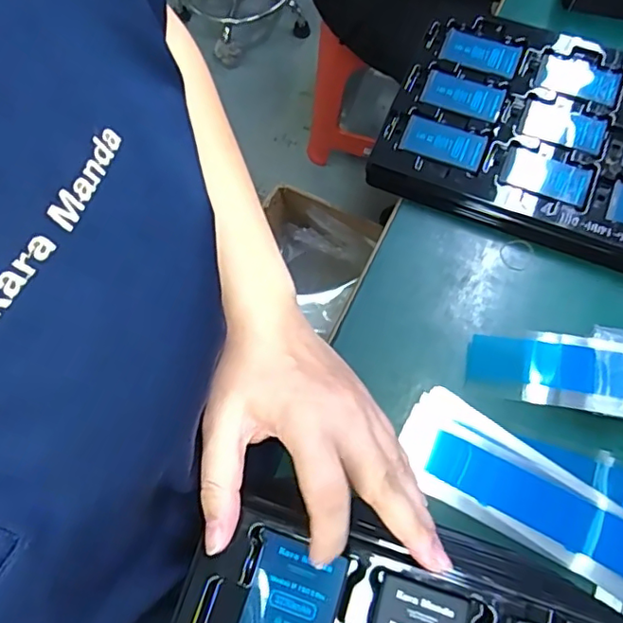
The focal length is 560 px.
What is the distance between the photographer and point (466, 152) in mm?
563

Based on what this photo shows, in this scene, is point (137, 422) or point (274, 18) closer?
point (137, 422)

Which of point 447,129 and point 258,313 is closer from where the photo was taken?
point 258,313

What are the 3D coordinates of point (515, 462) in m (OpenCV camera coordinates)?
(0.184, 0.133, 0.517)

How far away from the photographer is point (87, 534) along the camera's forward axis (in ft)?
0.672

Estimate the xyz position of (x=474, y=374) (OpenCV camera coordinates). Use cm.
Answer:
(15.7, 5.8, 54.4)

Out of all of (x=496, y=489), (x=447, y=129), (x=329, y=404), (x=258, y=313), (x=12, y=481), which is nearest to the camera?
(x=12, y=481)

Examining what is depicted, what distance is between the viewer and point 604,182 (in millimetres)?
538

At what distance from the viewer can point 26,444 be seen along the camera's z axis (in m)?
0.180

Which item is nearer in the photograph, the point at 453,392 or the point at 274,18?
the point at 453,392

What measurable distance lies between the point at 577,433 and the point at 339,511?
1.123 feet

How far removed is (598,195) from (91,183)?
0.508m

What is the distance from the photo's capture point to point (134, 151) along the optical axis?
199 millimetres

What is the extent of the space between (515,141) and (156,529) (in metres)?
0.478

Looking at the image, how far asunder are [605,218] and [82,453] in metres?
0.508

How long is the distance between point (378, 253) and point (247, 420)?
0.327 meters

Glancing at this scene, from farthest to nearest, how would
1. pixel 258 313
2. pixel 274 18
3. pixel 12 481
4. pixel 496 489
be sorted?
1. pixel 274 18
2. pixel 496 489
3. pixel 258 313
4. pixel 12 481

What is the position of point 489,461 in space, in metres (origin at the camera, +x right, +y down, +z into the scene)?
(0.160, 0.133, 0.519)

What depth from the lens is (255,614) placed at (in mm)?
290

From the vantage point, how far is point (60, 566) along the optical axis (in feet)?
0.650

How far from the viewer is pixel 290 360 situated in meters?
0.309

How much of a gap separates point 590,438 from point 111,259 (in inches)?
18.77

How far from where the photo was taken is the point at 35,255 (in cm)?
17.1
